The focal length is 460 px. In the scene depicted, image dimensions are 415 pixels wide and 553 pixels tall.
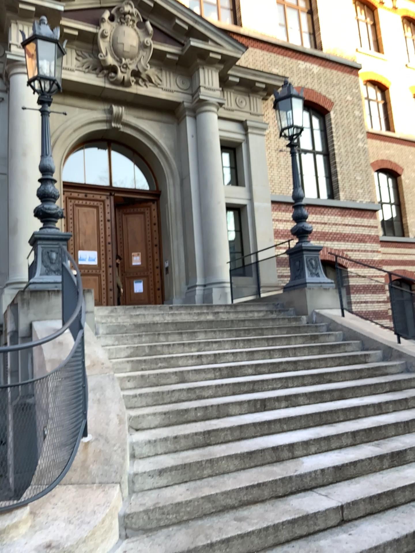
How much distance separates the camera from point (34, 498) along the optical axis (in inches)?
108

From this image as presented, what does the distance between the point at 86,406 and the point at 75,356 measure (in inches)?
23.2

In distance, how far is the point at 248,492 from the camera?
3.19 metres

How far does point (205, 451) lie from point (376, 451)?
1.46 m

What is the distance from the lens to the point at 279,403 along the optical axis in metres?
4.54

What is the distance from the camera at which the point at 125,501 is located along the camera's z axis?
2.94 m

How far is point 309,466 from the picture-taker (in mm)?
3535

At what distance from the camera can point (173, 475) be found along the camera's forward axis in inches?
131

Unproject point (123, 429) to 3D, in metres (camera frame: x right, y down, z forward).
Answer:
(-0.63, 1.21, 3.49)

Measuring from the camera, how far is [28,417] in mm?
2672

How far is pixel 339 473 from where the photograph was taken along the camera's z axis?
11.8 ft

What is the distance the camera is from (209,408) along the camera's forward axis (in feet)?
14.1

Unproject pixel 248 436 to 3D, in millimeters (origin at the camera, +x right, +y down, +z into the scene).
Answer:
(360, 1422, 3945)

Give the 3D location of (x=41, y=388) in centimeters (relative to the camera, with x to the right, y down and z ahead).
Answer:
(-98, 70, 273)
